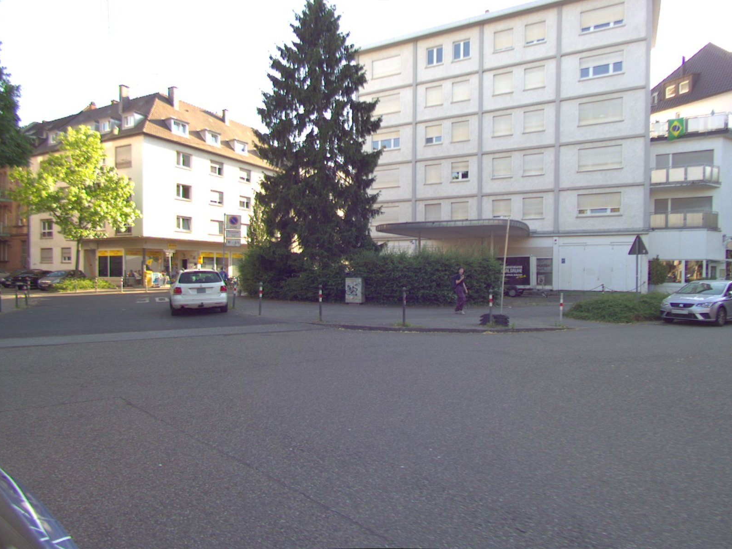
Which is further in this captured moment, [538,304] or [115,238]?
[115,238]

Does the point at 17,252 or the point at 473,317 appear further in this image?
the point at 17,252

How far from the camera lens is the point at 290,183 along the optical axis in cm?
2090

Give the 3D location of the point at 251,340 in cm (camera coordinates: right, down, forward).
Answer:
(-245, 137, 997)

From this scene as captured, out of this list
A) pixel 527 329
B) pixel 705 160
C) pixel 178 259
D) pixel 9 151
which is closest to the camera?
pixel 527 329

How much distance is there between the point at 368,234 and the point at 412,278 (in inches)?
123

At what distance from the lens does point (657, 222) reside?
95.1 ft

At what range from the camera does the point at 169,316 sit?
14.0 m

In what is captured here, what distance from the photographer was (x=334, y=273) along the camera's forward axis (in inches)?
778

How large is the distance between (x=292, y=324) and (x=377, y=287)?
717 cm

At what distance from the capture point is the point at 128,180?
35.0 m

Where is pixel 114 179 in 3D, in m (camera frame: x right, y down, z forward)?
(-19.61, -7.20, 36.56)

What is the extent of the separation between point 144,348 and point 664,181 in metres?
31.8

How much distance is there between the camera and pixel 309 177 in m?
20.7

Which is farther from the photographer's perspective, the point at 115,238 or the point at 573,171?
the point at 115,238

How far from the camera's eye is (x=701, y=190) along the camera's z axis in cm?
2895

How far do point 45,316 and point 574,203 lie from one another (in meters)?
28.5

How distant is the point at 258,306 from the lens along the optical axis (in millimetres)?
17276

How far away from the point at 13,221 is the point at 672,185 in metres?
59.5

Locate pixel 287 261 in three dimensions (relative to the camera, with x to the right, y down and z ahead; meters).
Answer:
(-3.45, -0.58, 20.31)

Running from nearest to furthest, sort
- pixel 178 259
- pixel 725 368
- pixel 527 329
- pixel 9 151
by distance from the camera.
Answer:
1. pixel 725 368
2. pixel 527 329
3. pixel 9 151
4. pixel 178 259

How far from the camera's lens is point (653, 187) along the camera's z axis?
2956cm

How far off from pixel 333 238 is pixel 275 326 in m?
8.01
